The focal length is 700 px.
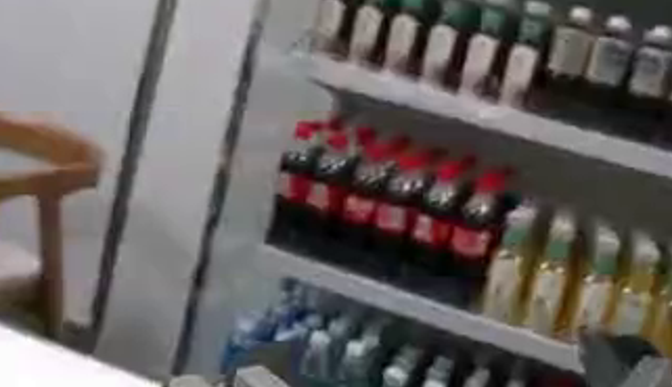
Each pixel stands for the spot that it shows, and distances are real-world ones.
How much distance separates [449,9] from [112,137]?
1229 mm

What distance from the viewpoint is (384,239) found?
126.3 centimetres

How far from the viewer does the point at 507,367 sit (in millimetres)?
1385

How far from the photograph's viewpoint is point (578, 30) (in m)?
1.141

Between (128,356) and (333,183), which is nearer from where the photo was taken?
(333,183)

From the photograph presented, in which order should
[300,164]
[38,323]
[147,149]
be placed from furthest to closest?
[147,149], [38,323], [300,164]

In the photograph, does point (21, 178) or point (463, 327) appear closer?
point (463, 327)

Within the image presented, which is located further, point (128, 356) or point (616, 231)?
point (128, 356)

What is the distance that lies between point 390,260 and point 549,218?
301mm

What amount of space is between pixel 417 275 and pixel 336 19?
0.486 metres

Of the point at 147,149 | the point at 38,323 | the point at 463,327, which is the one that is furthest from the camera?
the point at 147,149

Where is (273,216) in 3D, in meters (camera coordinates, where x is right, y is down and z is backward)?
(-0.115, 0.044, -1.342)

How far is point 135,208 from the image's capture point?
208.6cm

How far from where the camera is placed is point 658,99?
1103 mm

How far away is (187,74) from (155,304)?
0.665m

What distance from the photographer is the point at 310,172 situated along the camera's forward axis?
1.287 meters

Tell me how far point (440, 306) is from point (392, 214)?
18.4 cm

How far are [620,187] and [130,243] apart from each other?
1.382 metres

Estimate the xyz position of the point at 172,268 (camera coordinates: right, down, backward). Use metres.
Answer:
(-0.459, 0.216, -2.055)

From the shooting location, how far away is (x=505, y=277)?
3.843ft

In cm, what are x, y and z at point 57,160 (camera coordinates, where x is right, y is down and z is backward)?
(-67.2, -8.1, -179.3)

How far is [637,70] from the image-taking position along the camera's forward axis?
3.636 feet

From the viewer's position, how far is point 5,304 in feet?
5.065
